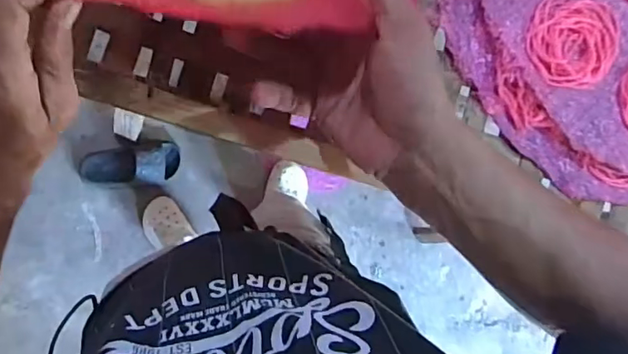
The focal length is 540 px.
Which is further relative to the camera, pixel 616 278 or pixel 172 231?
pixel 172 231

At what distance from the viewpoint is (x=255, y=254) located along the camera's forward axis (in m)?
0.456

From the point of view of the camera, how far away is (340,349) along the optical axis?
1.045ft

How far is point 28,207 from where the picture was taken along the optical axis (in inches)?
48.62

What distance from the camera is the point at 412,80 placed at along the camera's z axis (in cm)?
31.4

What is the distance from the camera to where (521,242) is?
0.341 metres

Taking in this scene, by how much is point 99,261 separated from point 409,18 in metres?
1.172

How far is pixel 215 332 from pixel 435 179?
0.583 ft

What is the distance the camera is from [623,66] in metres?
0.456

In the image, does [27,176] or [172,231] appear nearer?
[27,176]

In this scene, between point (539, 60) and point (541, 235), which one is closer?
point (541, 235)

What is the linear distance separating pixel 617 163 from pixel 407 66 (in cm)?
23.4

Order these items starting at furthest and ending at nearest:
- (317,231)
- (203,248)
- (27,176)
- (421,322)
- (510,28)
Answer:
(421,322) → (317,231) → (203,248) → (510,28) → (27,176)

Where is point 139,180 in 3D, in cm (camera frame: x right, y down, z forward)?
(-42.3, 0.8, 127.0)

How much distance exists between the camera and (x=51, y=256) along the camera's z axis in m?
1.261

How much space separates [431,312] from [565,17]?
113.0 cm

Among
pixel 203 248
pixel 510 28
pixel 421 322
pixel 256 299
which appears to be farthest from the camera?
pixel 421 322

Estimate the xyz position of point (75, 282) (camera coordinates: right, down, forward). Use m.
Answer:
(-0.594, 0.263, 1.282)

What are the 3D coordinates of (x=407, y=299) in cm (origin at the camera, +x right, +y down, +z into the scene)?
(23.9, 32.4, 146.6)

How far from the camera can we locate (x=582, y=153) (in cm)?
44.7

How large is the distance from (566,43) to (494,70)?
0.061 m

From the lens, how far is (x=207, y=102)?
375 millimetres

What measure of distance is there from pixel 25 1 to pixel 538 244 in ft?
1.021
